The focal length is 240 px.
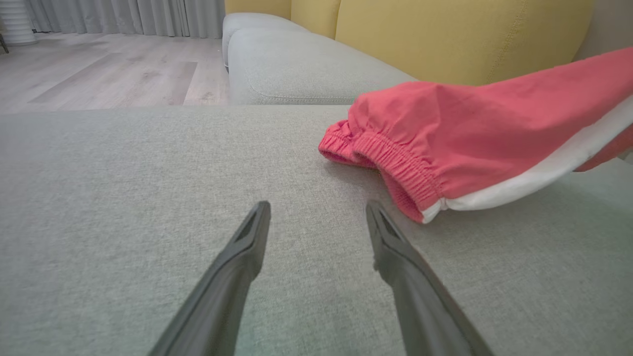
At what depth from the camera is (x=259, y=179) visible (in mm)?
194

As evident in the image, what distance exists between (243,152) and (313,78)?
42.7 centimetres

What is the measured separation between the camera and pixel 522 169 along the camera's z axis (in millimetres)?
163

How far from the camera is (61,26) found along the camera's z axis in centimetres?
244.9

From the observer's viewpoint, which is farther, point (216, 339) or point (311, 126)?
point (311, 126)

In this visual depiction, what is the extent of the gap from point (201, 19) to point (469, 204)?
3.684 metres

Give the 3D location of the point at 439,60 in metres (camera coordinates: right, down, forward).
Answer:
(0.382, -0.402, 0.738)

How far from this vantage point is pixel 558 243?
186mm

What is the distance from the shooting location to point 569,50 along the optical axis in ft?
1.983

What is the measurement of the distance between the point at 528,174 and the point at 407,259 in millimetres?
148

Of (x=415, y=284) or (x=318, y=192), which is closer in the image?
(x=415, y=284)

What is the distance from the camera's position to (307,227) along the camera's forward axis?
162 millimetres

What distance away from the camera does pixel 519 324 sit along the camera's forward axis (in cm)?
13.5

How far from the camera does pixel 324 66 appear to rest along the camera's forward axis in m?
0.649

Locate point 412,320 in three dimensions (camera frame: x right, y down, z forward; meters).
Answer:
(0.026, 0.036, 0.066)

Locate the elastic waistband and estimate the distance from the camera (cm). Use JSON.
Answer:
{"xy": [396, 168], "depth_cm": 15.9}

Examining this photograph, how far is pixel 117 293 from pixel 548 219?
31.7 cm

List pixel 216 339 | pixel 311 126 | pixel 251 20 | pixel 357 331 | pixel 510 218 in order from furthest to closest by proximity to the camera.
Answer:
1. pixel 251 20
2. pixel 311 126
3. pixel 510 218
4. pixel 357 331
5. pixel 216 339
